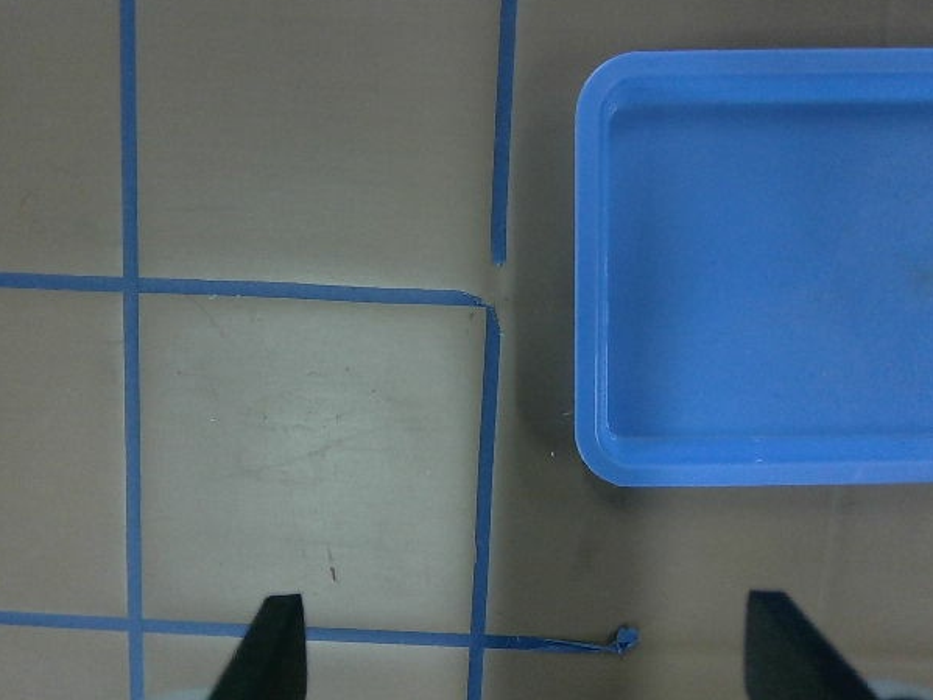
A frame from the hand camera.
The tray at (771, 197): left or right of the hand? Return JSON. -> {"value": "right"}
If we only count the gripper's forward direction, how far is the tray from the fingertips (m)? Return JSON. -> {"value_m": 0.322}
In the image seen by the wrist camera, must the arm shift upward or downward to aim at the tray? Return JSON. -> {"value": "up"}
